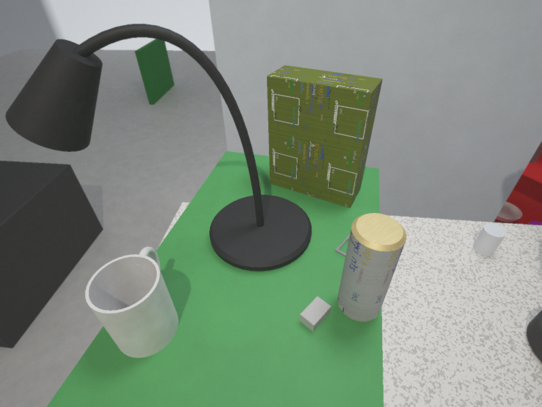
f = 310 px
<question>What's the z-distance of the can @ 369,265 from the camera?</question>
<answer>30.9 centimetres</answer>
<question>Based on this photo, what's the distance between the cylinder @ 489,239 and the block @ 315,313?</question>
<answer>27.2 centimetres</answer>
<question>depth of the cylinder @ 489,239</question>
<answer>43.5 centimetres</answer>
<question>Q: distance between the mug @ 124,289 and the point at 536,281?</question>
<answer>52.9 centimetres</answer>
